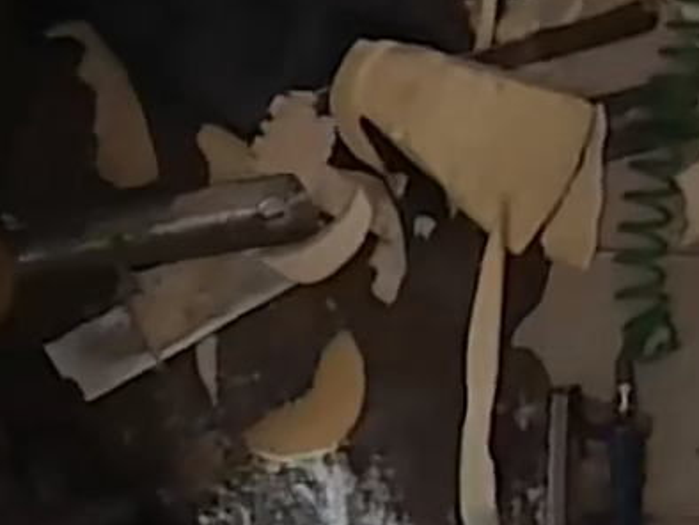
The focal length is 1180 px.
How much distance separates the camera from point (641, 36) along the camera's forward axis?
4.225 feet

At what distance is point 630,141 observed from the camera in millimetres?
1282

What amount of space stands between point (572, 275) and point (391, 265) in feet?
0.654

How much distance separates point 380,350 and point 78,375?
315 millimetres

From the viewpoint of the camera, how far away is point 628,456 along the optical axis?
1.251 metres

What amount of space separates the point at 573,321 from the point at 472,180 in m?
0.190

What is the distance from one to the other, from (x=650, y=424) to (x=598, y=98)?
363 millimetres

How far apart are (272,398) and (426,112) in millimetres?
337

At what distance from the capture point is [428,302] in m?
1.260

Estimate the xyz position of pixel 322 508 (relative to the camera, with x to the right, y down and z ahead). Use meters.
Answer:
(-0.029, 0.258, 1.223)

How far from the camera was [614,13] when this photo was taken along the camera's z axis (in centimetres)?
129.9

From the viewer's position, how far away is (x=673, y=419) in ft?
4.290

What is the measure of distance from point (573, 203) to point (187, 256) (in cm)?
41.9

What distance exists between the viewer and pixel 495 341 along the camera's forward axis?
4.160 ft

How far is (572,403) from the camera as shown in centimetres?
126.4

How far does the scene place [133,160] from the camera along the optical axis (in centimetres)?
122.0

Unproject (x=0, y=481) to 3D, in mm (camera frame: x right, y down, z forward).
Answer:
(-349, 220, 1163)

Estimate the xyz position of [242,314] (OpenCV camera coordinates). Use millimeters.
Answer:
(-112, 55, 1221)
